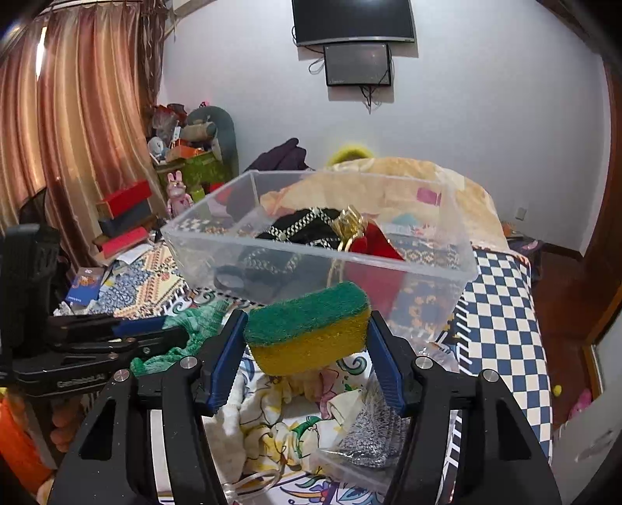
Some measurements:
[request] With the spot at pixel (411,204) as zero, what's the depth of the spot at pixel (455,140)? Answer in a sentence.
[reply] With the spot at pixel (411,204) set to zero depth, the spot at pixel (455,140) sits at 35in.
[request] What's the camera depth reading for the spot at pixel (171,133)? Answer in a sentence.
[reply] In this image, the depth of the spot at pixel (171,133) is roughly 61in.
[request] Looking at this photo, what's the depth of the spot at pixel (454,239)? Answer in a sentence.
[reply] Relative to the camera, the spot at pixel (454,239) sits at a depth of 7in.
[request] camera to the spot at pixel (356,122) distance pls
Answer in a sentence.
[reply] The spot at pixel (356,122) appears at a camera distance of 52in.
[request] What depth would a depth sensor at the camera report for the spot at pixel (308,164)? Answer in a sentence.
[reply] By my estimate, the spot at pixel (308,164) is 64in from the camera.
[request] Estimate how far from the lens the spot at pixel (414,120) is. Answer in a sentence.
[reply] From where the picture was taken, the spot at pixel (414,120) is about 47in away.
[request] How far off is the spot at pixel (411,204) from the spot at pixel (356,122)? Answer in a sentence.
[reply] From the spot at pixel (356,122) to the spot at pixel (411,204) it is 54in.
